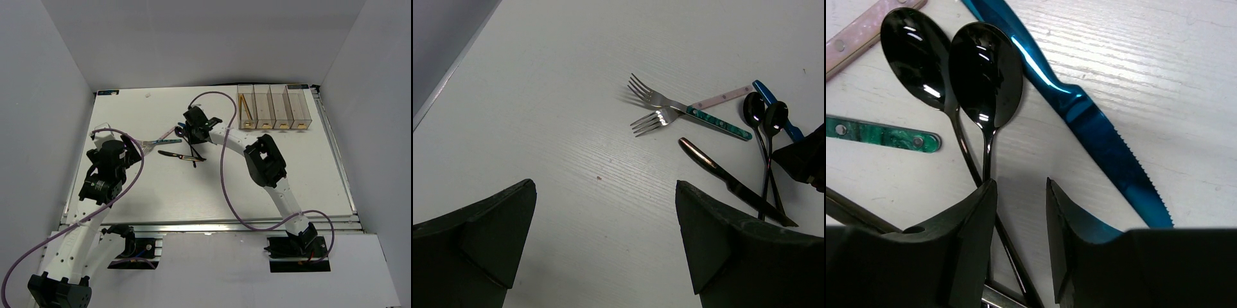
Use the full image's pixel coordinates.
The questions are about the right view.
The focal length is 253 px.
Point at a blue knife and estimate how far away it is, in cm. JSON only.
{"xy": [1095, 128], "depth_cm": 13.9}
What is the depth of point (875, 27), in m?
0.14
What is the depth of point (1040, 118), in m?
0.14
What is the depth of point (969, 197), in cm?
11.1
